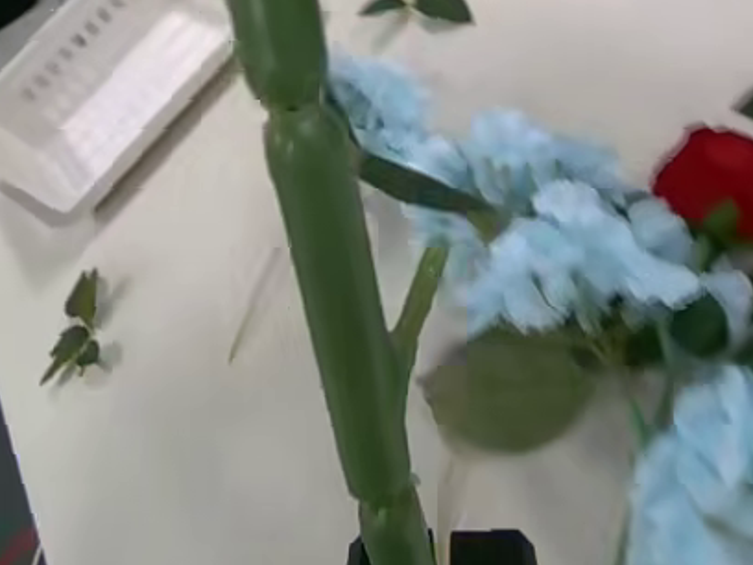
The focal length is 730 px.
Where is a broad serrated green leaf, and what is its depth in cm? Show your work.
Location: (510, 392)
Edges: (467, 344), (547, 443)
Apparent span = √((547 − 467)² + (443 − 344)²) = 127 px
Real span ≈ 7.8 cm
Distance = focal length × real span ÷ apparent span = 730 × 7.8 ÷ 127 = 44.8 cm
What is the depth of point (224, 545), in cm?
52.3
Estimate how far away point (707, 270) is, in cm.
41.4
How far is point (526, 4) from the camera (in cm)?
68.1
